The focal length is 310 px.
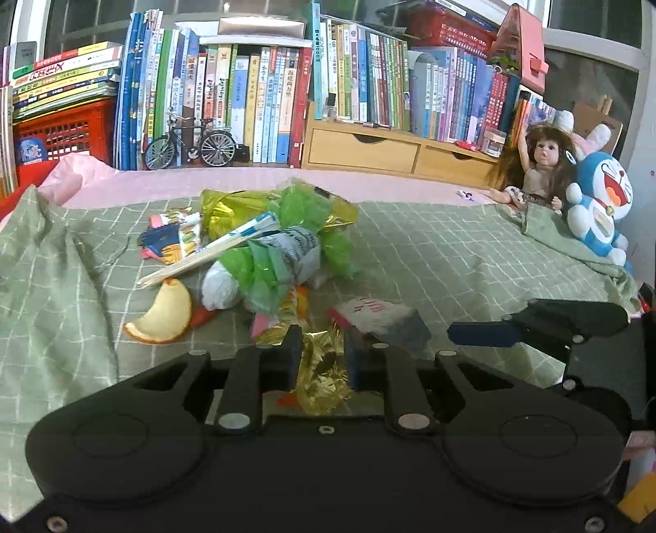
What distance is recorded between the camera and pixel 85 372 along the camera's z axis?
5.83 inches

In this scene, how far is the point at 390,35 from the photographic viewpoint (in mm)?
518

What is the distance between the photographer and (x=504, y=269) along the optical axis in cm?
35.9

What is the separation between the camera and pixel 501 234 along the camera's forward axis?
0.458 metres

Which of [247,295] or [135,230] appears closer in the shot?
[247,295]

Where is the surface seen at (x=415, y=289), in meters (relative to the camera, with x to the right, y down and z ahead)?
(0.088, 0.030, 0.292)

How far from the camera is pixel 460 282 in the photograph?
31.2 centimetres

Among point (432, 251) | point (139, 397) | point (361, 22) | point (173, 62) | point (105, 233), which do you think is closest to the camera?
point (139, 397)

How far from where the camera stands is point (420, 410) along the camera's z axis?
0.062 meters

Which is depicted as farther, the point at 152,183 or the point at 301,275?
the point at 152,183

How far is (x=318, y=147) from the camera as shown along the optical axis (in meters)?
0.558

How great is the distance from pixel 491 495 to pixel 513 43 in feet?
3.079

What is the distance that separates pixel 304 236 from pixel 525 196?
2.004ft

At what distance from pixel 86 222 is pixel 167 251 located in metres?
0.162

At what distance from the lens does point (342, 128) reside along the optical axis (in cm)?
55.0

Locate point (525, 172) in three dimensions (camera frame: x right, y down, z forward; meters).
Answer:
(0.472, -0.204, 0.595)

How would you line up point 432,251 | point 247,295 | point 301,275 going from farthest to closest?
point 432,251 > point 301,275 > point 247,295

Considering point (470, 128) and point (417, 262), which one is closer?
point (417, 262)

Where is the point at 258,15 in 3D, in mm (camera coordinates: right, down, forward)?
(-173, -629, 591)

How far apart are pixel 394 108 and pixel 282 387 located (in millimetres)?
661

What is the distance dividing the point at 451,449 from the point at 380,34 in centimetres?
69.3

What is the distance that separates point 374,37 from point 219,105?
1.137ft

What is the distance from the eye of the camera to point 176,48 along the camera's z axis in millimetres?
389
